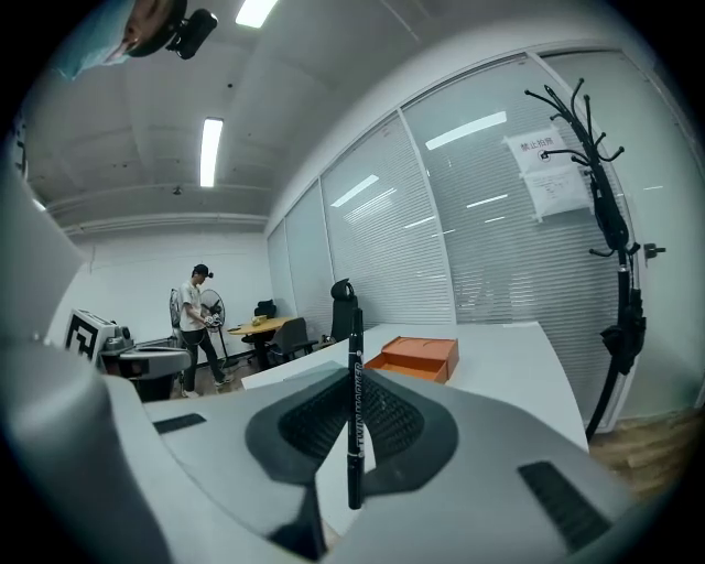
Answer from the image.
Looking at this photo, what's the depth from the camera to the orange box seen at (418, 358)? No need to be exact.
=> The camera is 0.5 m from the orange box seen at (418, 358).
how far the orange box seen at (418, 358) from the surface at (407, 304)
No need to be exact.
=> approx 0.7 m
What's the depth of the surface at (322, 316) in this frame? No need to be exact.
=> Around 2.0 m.
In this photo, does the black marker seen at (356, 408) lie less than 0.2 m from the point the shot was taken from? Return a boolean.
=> True
